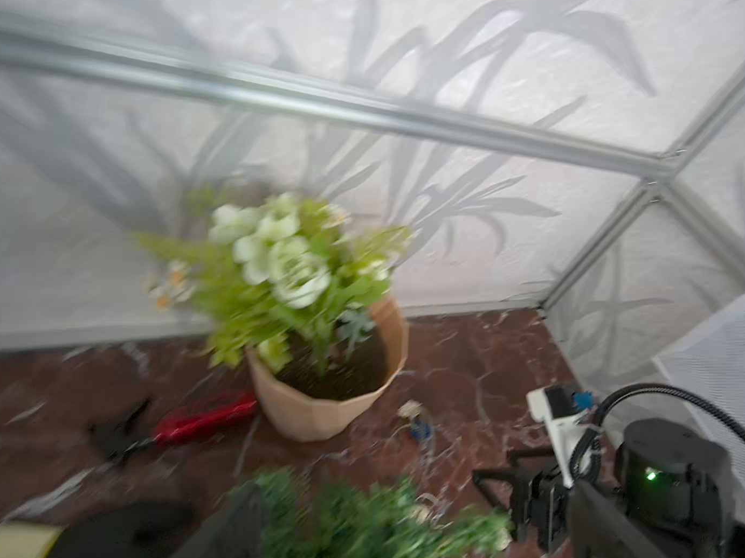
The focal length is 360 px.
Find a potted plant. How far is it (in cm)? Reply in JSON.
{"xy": [288, 281], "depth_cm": 32.9}
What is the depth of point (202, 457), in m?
0.488
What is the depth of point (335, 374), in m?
0.493
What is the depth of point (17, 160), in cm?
36.0
